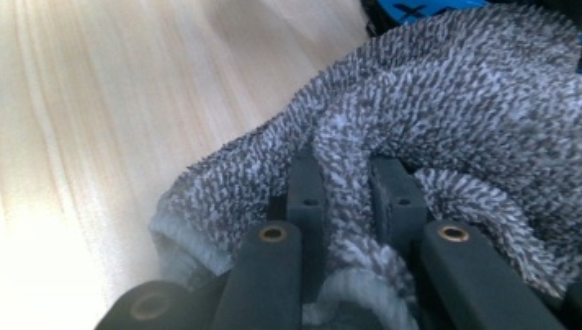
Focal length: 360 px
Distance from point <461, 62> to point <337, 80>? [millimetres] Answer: 32
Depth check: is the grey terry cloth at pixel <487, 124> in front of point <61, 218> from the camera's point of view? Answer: Yes.
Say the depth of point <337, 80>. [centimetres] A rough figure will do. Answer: 10
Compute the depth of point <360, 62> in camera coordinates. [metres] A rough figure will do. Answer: 0.10
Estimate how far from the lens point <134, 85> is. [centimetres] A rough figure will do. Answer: 15
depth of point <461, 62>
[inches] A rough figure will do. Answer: 3
